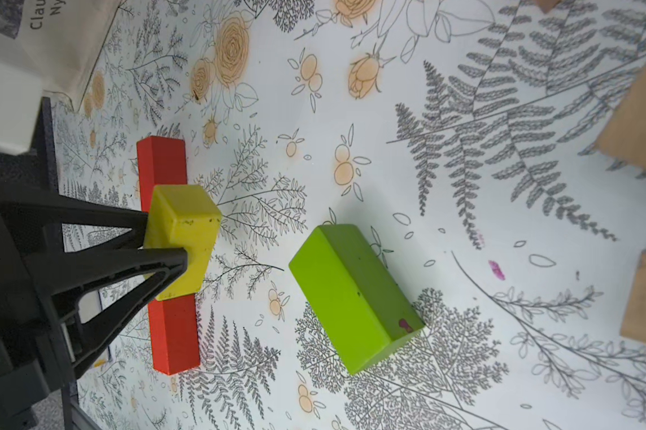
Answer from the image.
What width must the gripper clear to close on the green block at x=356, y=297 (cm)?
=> About 4 cm, judging by the image.
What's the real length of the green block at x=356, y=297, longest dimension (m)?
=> Looks like 0.06 m.
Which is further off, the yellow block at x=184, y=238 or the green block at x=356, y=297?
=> The yellow block is the more distant one.
